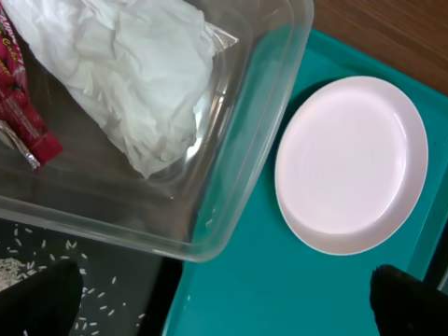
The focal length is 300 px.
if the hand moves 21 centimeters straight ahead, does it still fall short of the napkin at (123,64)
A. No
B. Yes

A

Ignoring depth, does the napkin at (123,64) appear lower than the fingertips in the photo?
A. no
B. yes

A

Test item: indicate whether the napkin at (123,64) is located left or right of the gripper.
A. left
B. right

A

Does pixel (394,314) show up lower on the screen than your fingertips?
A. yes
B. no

A

